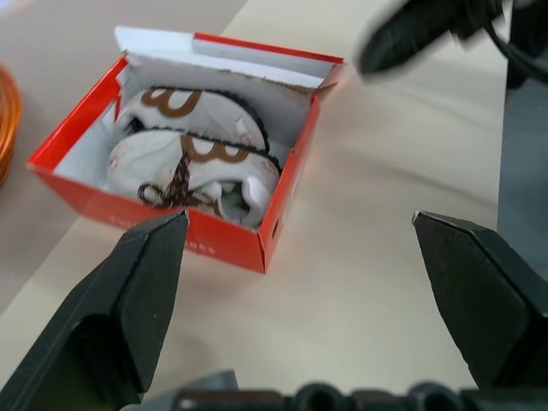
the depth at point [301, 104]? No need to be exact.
0.29 meters

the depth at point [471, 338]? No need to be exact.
0.08 meters

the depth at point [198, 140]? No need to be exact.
0.28 meters

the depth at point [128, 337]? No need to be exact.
0.06 meters

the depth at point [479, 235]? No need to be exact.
0.08 meters

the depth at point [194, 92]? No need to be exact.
0.31 meters

